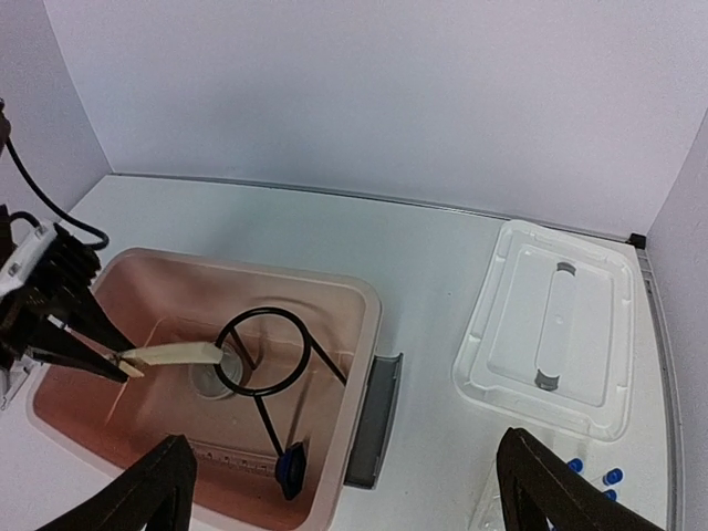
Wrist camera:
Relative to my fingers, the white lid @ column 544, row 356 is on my right.
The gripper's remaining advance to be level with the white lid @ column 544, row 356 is 0.242 m.
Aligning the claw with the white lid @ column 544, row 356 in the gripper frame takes 0.235 m right and 0.181 m down.
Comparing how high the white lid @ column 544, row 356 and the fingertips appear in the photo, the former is higher.
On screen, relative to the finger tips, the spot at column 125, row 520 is lower.
